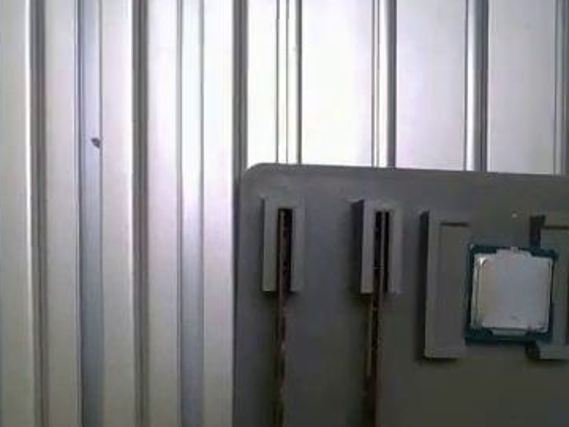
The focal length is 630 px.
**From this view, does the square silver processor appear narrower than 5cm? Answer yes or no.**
Yes

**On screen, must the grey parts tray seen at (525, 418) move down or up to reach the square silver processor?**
Up

